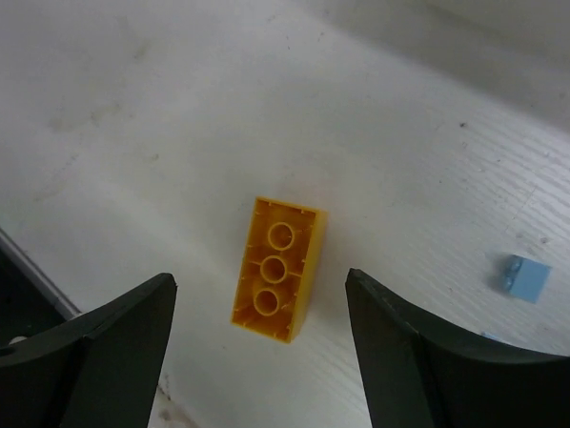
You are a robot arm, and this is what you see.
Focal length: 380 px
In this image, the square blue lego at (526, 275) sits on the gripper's right.
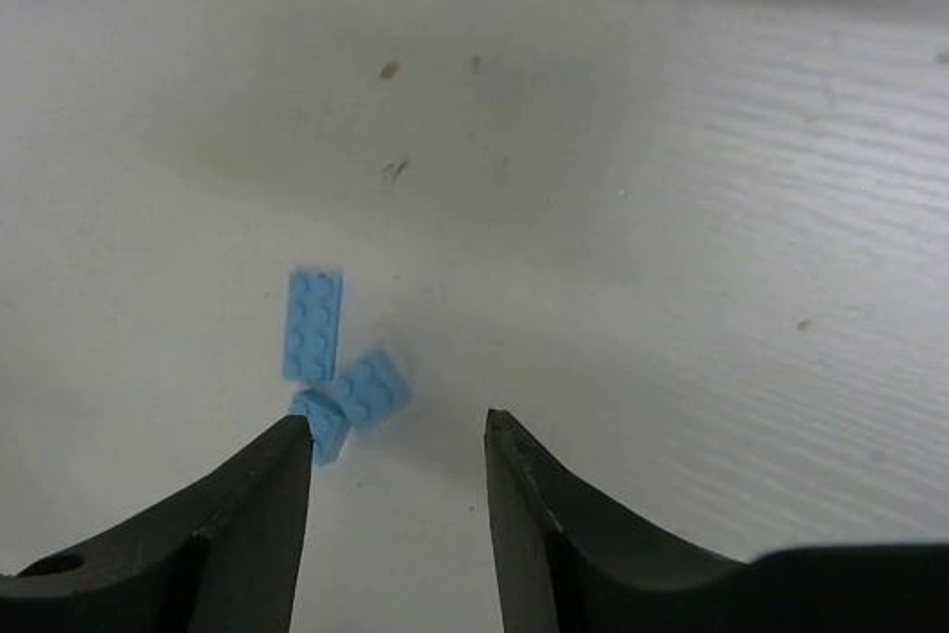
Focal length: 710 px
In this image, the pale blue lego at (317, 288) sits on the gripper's left.
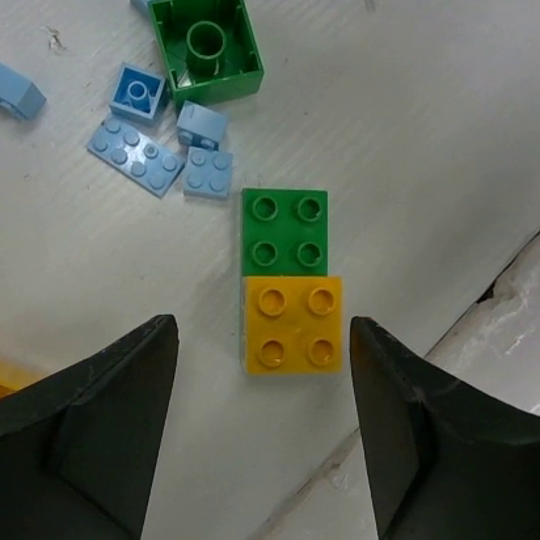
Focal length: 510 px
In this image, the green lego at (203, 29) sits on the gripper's left.
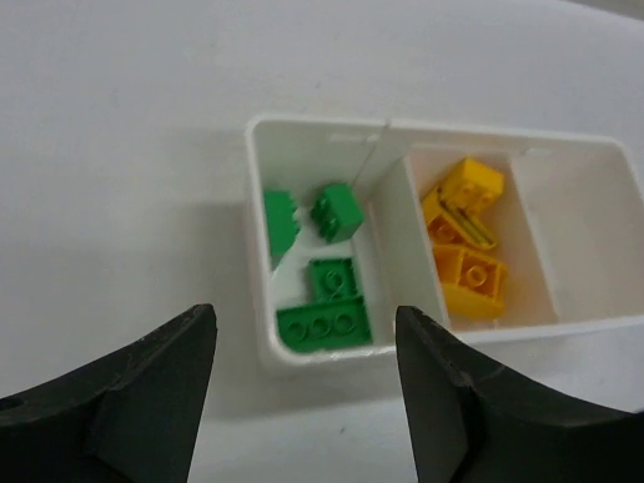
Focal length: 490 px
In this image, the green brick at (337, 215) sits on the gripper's right.
